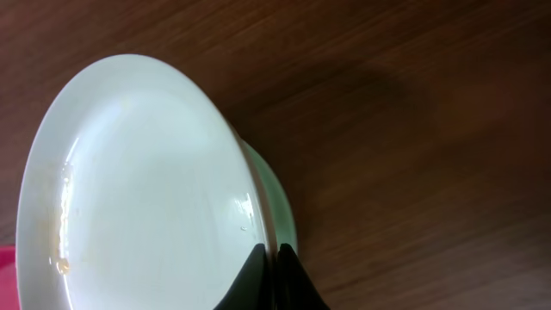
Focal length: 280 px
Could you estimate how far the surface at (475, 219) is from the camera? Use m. About 0.183m
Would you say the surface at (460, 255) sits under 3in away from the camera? No
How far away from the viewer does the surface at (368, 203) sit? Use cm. About 19.7cm
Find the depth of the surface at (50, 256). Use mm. About 150mm
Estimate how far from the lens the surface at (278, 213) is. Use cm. About 19.8cm
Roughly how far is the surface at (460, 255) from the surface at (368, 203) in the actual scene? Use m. About 0.066m
